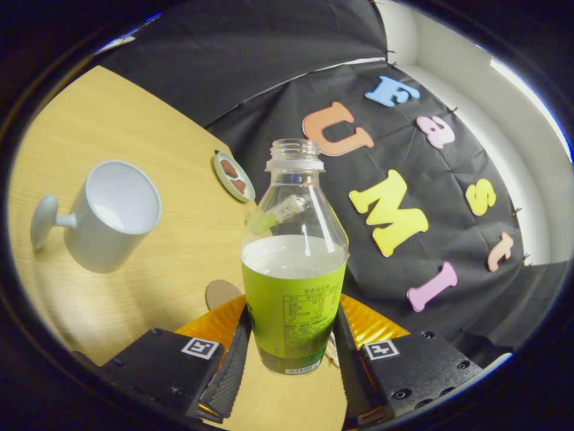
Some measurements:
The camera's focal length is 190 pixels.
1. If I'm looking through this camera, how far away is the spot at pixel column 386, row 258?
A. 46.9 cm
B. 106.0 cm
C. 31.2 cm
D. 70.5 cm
D
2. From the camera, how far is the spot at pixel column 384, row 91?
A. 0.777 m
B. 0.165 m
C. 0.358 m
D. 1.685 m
A
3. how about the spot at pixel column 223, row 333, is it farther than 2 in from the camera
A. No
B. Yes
B
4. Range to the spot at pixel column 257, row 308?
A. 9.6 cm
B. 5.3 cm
A
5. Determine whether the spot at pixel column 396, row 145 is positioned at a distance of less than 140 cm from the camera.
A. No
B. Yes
B
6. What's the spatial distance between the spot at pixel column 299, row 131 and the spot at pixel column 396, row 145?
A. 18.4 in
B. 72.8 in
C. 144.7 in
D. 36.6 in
A
